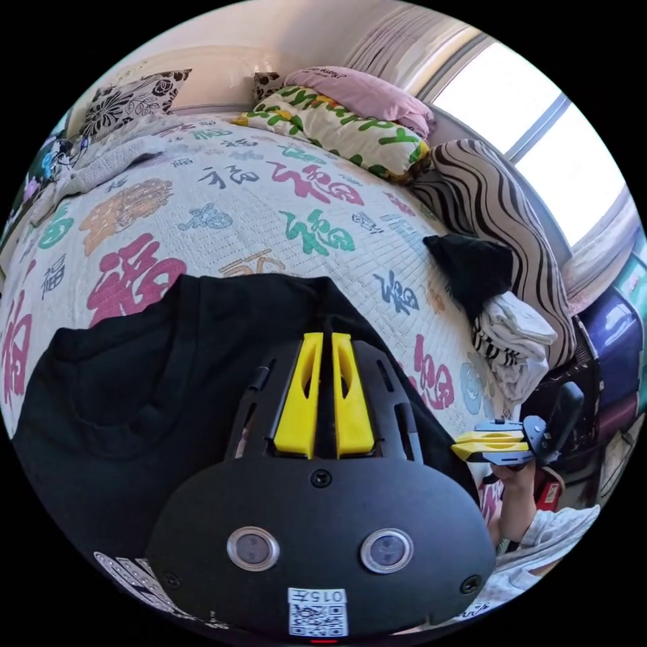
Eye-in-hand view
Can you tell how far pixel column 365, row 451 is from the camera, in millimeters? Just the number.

60

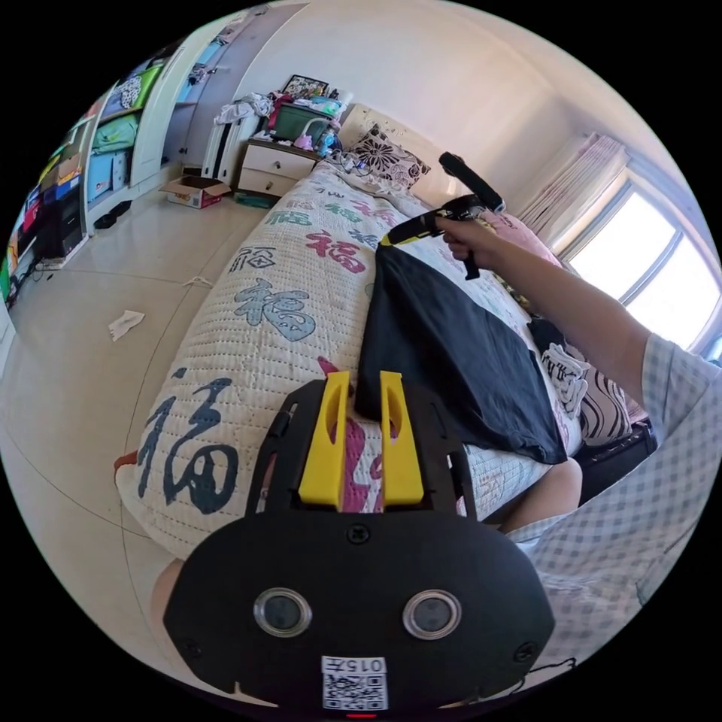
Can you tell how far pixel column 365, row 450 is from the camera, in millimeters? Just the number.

170

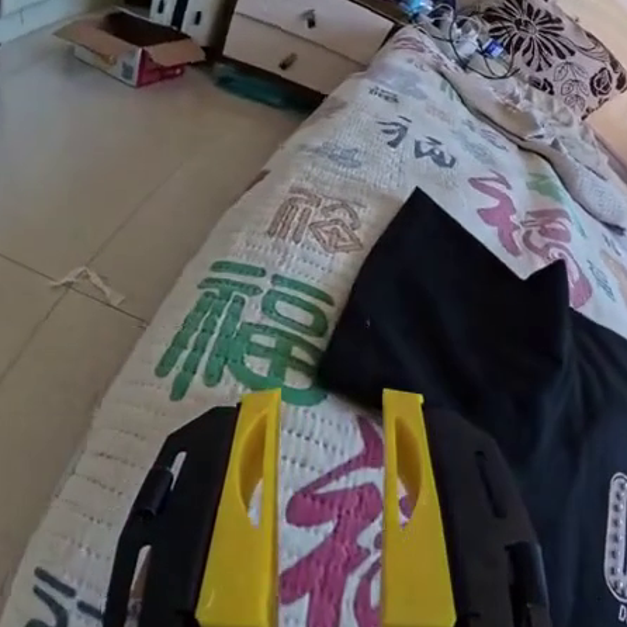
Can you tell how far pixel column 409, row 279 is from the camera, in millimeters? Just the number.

306

